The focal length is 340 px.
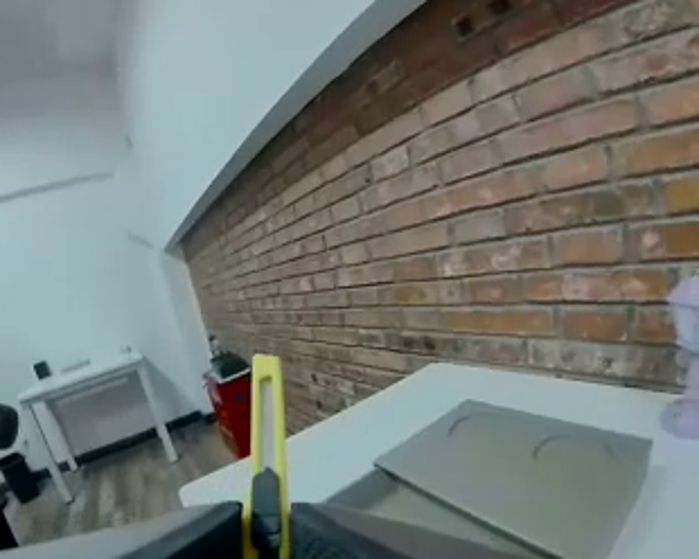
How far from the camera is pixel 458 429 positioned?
391mm

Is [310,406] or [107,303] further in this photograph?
[107,303]

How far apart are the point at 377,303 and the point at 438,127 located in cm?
43.5

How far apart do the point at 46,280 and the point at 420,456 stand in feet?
8.366

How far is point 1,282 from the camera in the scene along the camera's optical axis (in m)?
1.548

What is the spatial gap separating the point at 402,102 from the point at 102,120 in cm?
249.6

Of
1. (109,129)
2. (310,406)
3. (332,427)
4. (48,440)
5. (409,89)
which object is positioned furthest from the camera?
(109,129)

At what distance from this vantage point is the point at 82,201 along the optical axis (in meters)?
1.933

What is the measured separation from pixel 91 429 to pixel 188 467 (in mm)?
890

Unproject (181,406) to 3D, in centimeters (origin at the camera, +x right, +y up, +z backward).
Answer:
(-127.4, -98.0, -227.6)

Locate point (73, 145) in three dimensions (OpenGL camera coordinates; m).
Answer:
(-1.928, 1.054, -1.900)

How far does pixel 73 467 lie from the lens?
1.672 metres

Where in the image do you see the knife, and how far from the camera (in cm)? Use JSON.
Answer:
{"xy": [264, 463], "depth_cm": 10.3}

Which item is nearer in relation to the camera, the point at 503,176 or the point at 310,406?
the point at 503,176

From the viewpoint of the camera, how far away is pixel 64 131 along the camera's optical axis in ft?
6.102

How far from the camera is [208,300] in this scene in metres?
2.136

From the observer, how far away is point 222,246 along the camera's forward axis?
1.677m

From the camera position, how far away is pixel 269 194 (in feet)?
3.859

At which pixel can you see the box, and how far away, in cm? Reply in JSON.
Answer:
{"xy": [526, 483], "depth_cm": 27.4}
